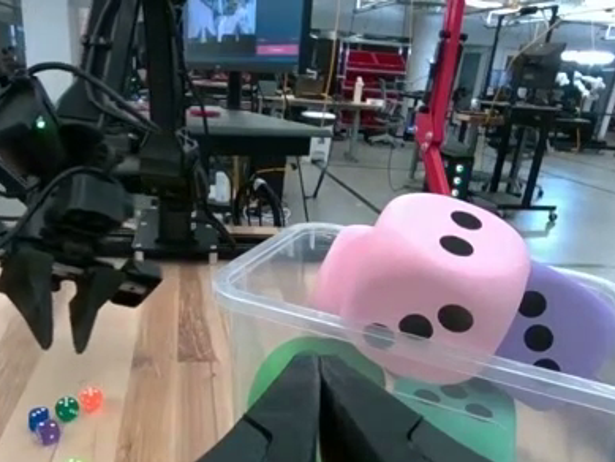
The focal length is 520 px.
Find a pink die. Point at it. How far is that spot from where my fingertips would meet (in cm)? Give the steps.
Where the fingertips would meet: at (317, 375), depth ≈ 10.9 cm
Pink die: at (422, 282), depth ≈ 25.2 cm
Forward = object depth - fingertip depth = 25.2 - 10.9 = 14.3 cm
Right of the fingertips ≈ 6.5 cm
Down from the fingertips ≈ -2.1 cm
Straight-line distance = sqrt(forward^2 + right^2 + down^2) = sqrt(14.3^2 + 6.5^2 + (-2.1)^2) = 15.8 cm
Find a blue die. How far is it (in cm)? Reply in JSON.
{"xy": [40, 412], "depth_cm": 39.6}
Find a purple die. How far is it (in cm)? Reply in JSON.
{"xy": [563, 329], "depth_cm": 31.4}
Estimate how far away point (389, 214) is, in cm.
27.3
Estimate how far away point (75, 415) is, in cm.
41.6
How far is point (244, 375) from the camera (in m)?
0.341
